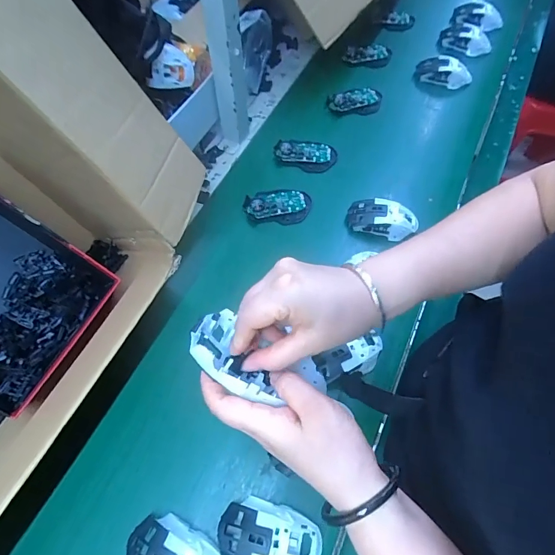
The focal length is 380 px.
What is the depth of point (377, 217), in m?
0.620
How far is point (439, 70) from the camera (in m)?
0.809
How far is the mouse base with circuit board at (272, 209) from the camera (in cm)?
66.8
